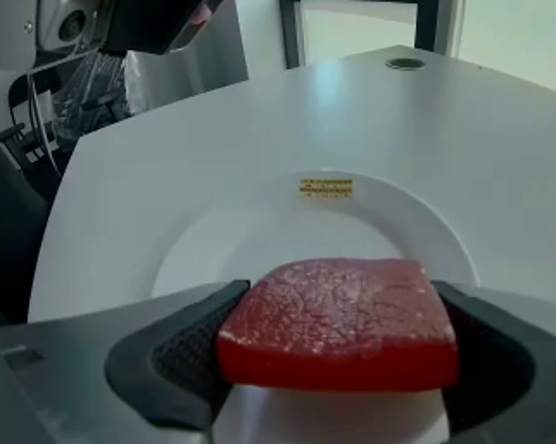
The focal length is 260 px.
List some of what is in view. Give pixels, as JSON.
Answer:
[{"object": "white plate", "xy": [294, 228]}]

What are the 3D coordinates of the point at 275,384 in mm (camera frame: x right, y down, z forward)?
(-2, 51, 80)

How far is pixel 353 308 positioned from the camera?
84 mm

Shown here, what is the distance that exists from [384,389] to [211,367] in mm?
55

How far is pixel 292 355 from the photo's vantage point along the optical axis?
0.077 metres

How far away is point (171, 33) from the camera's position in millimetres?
115

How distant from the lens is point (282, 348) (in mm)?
79

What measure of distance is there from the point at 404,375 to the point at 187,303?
0.073 m

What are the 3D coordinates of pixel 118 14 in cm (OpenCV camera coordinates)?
(-8.9, -9.8, 10.0)

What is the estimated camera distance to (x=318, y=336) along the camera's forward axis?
7.9 cm

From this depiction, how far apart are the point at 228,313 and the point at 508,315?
0.299 feet

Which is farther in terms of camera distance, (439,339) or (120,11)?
(120,11)

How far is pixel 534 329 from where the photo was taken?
5.3cm

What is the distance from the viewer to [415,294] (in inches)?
3.30

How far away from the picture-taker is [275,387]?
8.1cm

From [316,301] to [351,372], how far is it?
0.025 metres
